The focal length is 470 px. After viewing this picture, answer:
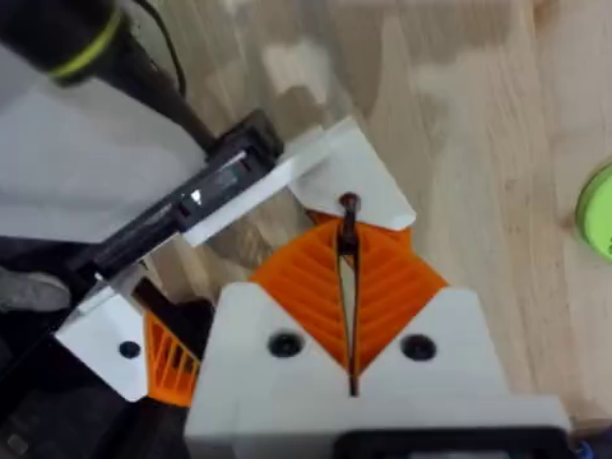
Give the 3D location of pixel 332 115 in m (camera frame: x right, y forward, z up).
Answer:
(0.020, 0.357, 0.088)

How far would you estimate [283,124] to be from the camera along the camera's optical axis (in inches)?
14.29

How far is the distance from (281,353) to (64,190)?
0.083m

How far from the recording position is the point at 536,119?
0.346m

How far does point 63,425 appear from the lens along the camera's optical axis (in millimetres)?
1629

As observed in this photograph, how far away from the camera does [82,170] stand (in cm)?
14.3

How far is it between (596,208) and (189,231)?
12.51 inches

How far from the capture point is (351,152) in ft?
0.624

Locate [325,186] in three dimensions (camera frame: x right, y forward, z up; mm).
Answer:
(8, 196, 18)

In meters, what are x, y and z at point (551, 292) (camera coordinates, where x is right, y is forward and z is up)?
(0.221, 0.407, -0.057)

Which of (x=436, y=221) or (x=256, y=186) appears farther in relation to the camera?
(x=436, y=221)

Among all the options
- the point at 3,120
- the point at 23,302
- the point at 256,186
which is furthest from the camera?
the point at 23,302

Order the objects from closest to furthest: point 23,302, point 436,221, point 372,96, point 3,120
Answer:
point 3,120
point 372,96
point 436,221
point 23,302

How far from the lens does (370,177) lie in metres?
0.195

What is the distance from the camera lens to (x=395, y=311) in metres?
0.136

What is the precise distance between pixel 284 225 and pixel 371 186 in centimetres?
20.7

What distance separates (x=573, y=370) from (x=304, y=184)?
39.3 centimetres

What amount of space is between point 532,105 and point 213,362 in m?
0.323

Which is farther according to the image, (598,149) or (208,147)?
(598,149)

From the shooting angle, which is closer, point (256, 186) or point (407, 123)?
point (256, 186)

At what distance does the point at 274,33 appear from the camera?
337 millimetres

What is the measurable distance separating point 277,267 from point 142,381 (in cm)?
11.5

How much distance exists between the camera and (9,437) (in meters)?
1.665
